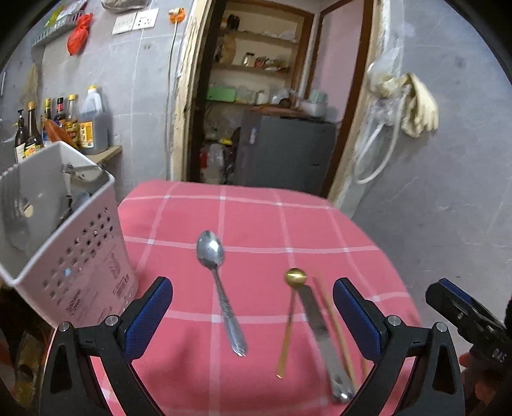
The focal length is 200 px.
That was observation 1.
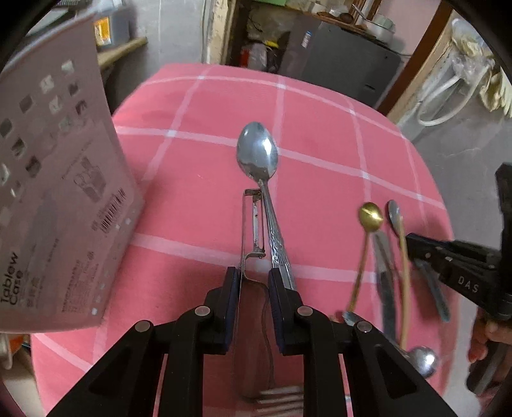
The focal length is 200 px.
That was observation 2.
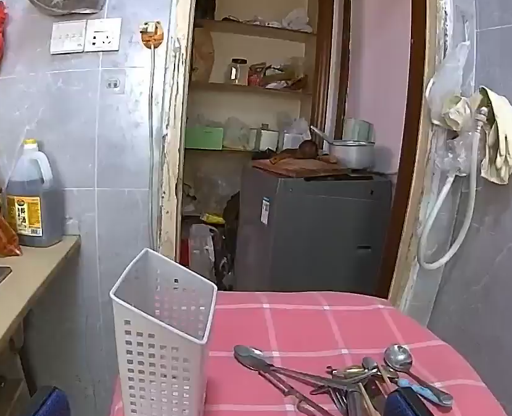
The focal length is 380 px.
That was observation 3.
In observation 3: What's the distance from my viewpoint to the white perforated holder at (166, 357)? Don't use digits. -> Twenty-eight centimetres.
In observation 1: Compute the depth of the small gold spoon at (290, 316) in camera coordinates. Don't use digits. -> Twenty centimetres.
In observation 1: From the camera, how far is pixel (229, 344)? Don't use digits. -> Seventeen centimetres.
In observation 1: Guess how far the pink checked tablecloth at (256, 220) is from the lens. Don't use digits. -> Thirty-two centimetres.
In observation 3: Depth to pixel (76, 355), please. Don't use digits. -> Ninety-six centimetres.
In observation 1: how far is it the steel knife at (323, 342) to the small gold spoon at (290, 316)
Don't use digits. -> Five centimetres.
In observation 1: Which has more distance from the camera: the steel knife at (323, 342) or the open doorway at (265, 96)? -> The open doorway.
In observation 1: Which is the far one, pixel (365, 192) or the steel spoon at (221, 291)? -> Pixel (365, 192).
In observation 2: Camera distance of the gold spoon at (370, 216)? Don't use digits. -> Sixteen centimetres.
